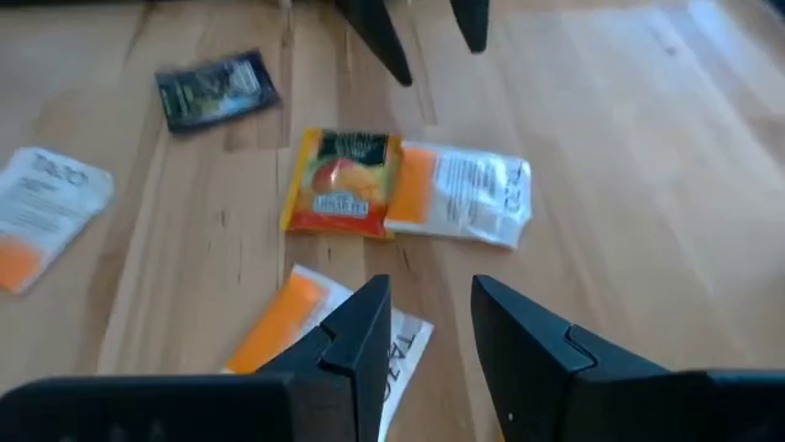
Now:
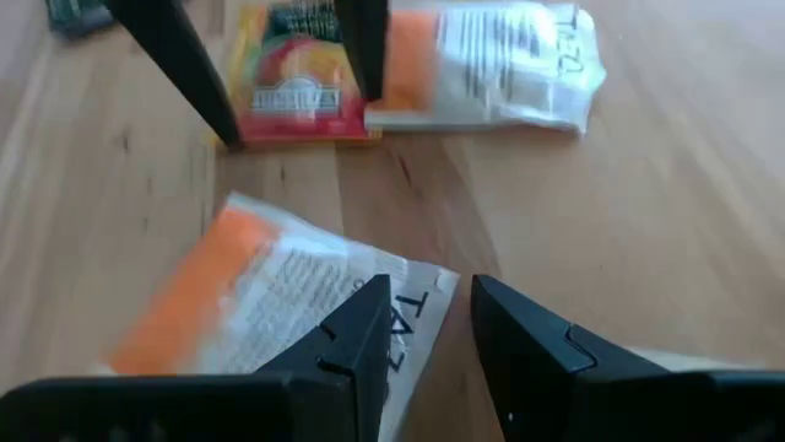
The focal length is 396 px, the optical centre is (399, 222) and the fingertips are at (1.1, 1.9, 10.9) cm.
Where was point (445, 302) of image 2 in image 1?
[424, 342]
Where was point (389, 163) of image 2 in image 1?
[396, 254]
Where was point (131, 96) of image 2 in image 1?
[226, 184]
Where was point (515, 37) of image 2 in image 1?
[481, 180]
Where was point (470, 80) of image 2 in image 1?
[451, 207]
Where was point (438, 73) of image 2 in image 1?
[431, 199]
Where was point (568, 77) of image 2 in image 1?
[509, 213]
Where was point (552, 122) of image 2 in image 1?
[497, 242]
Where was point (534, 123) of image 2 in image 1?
[486, 241]
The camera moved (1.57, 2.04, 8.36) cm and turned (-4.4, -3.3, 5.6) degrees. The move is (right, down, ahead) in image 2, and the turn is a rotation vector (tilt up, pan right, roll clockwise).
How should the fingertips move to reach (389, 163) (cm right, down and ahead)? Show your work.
Same point in image 1: (396, 254)
Lens distortion: small
Without the rotation = (396, 254) rotated by (4.4, 3.3, -5.6) degrees = (420, 223)
Disparity in y = 223 - 163 = 60 px
Pixels from centre = 223 - 222 = 1 px
Depth = (focal length · move down - pixels from centre · move ahead) / disparity = (396 · 2.04 - 1 · 8.36) / 60 = (807.84 - 8.36) / 60 = 799.48 / 60 = 13.3 cm
Right of the camera = (x - centre x) · depth / focal length = (389 - 399) · 13.3 / 396 = -0.3 cm
Down from the camera = (y - centre y) · depth / focal length = (163 - 222) · 13.3 / 396 = -2.0 cm
From the fingertips = (right, down, depth) - fingertips = (-0.3, -2.0, 13.3) - (1.1, 1.9, 10.9) = (-1.4, -3.9, 2.4) cm
Is that point where the fingertips would close? no
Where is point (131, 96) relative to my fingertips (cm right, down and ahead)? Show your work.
Same point in image 1: (226, 184)
Lens distortion: small
Without the rotation = (226, 184) rotated by (4.4, 3.3, -5.6) degrees = (247, 170)
Disparity in x = 247 - 131 = 116 px
Pixels from centre = 247 - 399 = -152 px
Depth = (focal length · move right - pixels from centre · move ahead) / disparity = (396 · 1.57 - (-152) · 8.36) / 116 = (621.72 - (-1270.72)) / 116 = 1892.44 / 116 = 16.3 cm
Right of the camera = (x - centre x) · depth / focal length = (131 - 399) · 16.3 / 396 = -11.0 cm
Down from the camera = (y - centre y) · depth / focal length = (96 - 222) · 16.3 / 396 = -5.2 cm
From the fingertips = (right, down, depth) - fingertips = (-11.0, -5.2, 16.3) - (1.1, 1.9, 10.9) = (-12.1, -7.1, 5.4) cm
Is that point where the fingertips would close? no
